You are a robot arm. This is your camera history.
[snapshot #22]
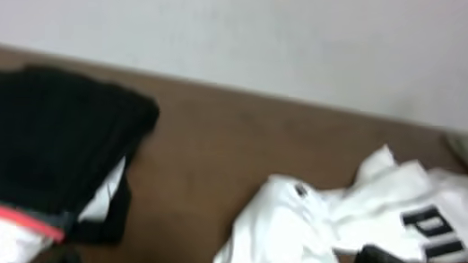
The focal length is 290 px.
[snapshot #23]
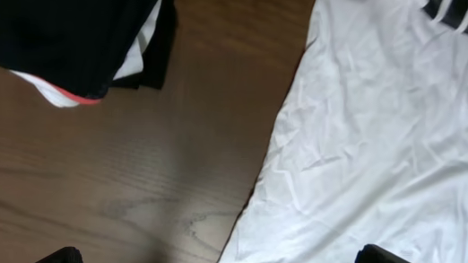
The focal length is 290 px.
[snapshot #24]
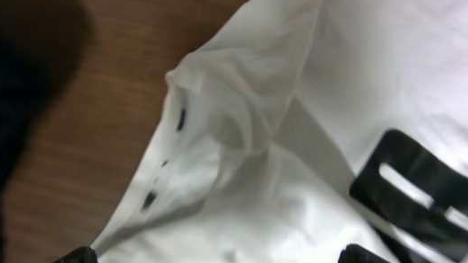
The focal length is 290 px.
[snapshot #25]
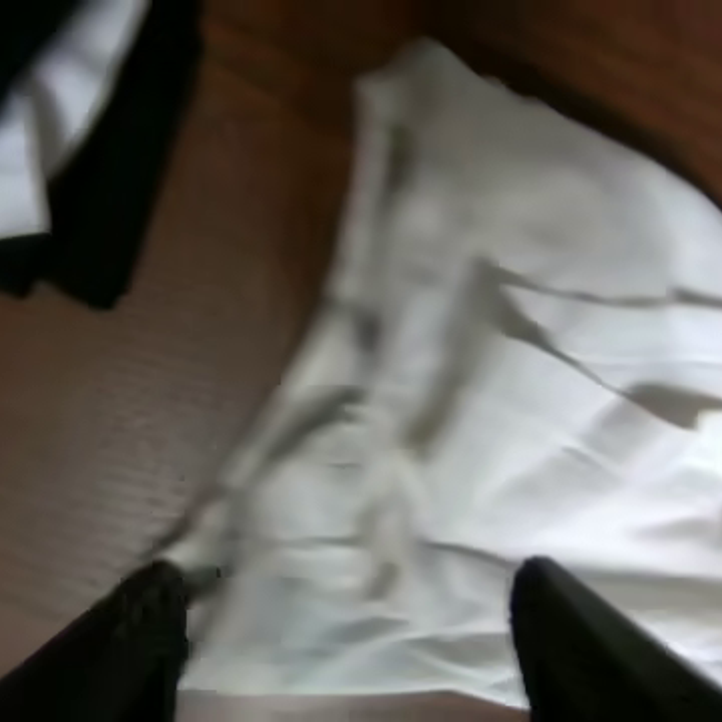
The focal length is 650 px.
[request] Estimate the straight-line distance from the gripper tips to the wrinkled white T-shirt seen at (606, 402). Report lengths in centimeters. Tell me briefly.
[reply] It measures 16.0 cm.
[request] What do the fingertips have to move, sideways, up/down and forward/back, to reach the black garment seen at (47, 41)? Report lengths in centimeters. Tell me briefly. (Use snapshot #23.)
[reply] 13.7 cm left, 5.5 cm up and 17.8 cm forward to get there.
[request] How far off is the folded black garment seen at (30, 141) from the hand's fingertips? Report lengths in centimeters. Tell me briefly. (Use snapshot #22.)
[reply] 27.2 cm, roughly.
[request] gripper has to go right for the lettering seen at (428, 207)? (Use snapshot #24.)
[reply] Yes
